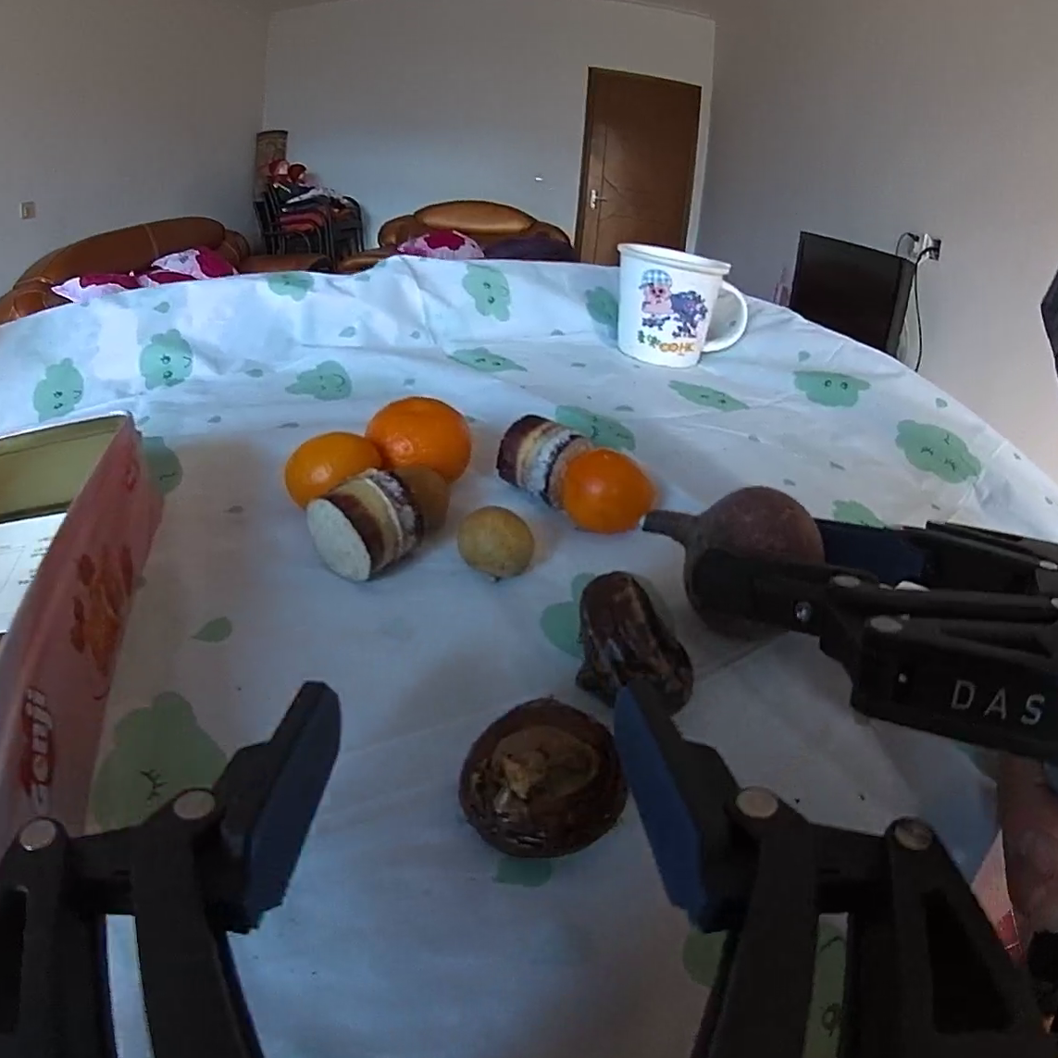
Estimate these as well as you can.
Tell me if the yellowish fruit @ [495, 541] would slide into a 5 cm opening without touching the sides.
yes
